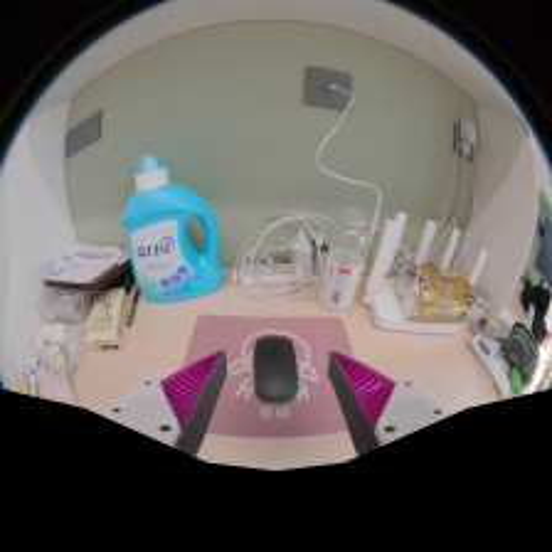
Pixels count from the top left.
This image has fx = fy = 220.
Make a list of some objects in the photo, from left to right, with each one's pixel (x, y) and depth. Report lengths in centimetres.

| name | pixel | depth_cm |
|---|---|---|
| beige small box | [104, 331] | 27.3 |
| blue detergent bottle | [166, 267] | 34.5 |
| white coiled cable | [262, 245] | 45.6 |
| black computer mouse | [274, 356] | 28.0 |
| white power strip | [274, 274] | 43.3 |
| pink mouse pad | [316, 410] | 23.9 |
| clear plastic bottle | [346, 259] | 33.6 |
| white wifi router | [380, 294] | 38.8 |
| gold snack package | [442, 296] | 30.5 |

